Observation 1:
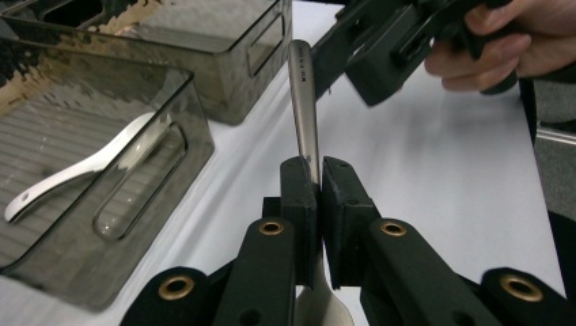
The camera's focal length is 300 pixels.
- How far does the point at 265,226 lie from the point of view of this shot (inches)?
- 2.7 inches
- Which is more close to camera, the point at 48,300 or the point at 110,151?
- the point at 48,300
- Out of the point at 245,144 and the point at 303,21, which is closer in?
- the point at 245,144
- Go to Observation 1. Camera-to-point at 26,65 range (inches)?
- 11.0 inches
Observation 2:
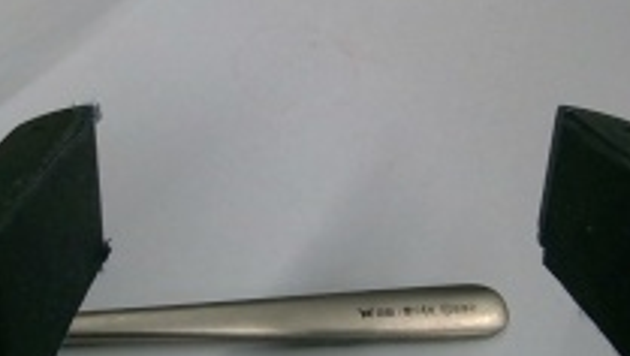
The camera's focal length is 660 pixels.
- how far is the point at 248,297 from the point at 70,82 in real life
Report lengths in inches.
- 3.2 inches
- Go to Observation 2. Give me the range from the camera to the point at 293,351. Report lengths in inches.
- 6.2 inches
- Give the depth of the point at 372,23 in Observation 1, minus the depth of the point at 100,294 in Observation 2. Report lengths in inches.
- 1.0 inches
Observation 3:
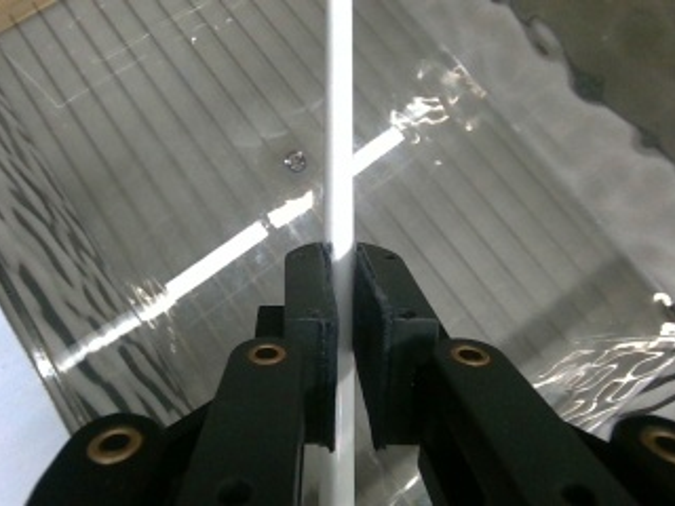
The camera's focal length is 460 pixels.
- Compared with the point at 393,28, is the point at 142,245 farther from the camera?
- no
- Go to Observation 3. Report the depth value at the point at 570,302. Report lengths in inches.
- 6.4 inches
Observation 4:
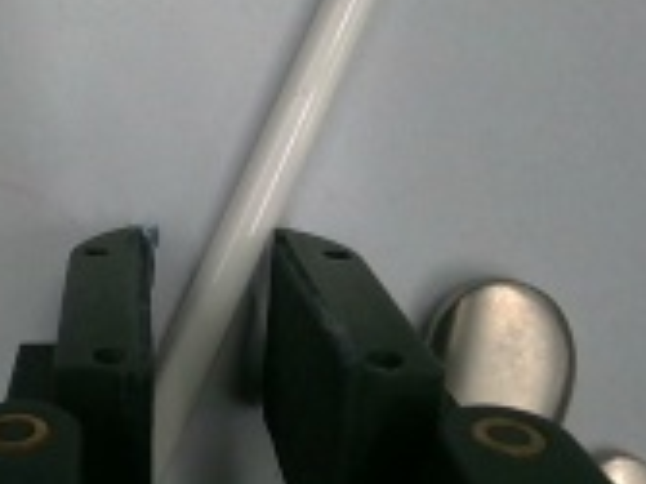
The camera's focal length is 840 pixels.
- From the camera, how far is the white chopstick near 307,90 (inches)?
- 4.4 inches
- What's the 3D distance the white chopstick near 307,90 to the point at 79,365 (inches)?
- 2.1 inches
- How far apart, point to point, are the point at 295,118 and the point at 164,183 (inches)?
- 0.7 inches
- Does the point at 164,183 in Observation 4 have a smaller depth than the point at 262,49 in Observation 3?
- yes
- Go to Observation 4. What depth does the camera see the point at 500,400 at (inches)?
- 4.5 inches
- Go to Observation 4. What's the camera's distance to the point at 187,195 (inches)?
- 4.3 inches
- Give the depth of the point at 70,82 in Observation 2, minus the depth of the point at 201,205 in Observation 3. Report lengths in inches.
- 1.0 inches
